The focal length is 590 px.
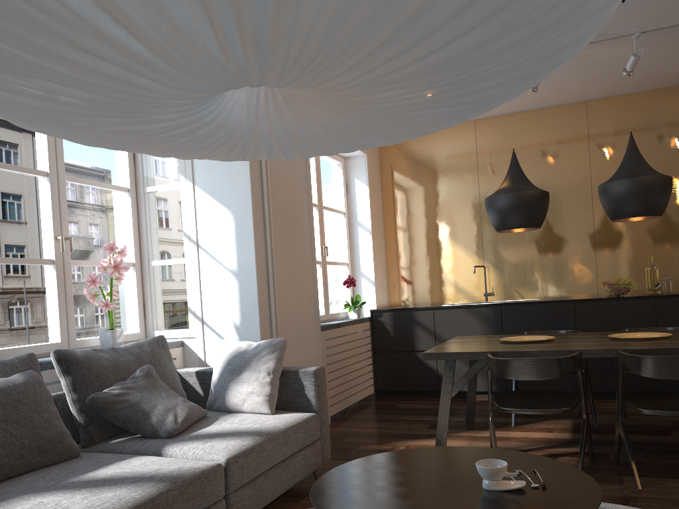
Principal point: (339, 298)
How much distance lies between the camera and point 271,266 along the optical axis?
158 inches

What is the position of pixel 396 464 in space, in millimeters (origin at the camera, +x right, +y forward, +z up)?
(196, 2008, -568)

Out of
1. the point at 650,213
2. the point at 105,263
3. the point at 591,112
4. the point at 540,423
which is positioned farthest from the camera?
the point at 591,112

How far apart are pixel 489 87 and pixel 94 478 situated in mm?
1915

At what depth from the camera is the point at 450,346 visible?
384 centimetres

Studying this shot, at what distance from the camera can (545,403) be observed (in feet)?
10.6

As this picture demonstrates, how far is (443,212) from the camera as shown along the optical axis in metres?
6.26

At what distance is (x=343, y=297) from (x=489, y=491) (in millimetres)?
22679

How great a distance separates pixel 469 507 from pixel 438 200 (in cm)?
502

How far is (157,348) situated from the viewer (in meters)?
3.44

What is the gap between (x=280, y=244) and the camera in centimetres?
422

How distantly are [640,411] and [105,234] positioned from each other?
5791 centimetres

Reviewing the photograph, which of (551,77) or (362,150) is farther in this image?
(362,150)

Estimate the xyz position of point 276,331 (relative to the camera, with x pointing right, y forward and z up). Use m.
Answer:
(-0.43, 4.06, -0.23)

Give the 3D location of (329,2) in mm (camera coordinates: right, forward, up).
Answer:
(-14, 799, 403)

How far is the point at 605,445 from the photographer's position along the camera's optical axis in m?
3.72

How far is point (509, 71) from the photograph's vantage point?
1129mm

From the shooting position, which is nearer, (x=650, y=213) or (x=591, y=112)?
(x=650, y=213)

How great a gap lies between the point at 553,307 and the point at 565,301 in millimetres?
116

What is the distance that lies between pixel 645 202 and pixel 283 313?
2.42 metres

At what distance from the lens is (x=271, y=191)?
4.15m

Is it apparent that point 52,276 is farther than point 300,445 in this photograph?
Yes

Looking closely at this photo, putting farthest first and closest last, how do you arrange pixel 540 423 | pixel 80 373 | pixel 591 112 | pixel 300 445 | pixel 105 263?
pixel 591 112
pixel 540 423
pixel 105 263
pixel 300 445
pixel 80 373
